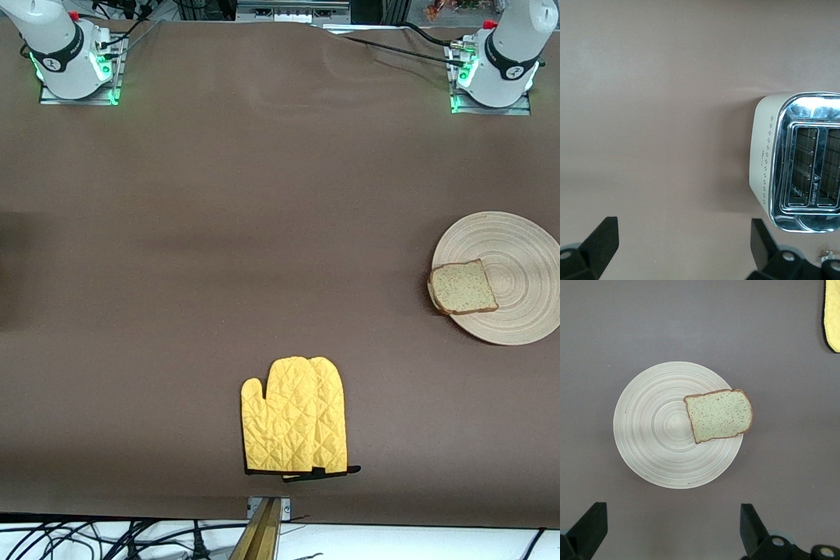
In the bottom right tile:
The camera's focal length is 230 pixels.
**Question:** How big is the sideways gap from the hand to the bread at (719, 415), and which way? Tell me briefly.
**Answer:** From here, 7.8 centimeters to the right.

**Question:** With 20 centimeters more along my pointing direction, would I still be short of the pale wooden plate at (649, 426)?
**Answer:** Yes.

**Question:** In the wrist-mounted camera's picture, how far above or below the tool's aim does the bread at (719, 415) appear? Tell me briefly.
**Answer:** 4.7 centimeters up in the tool frame.

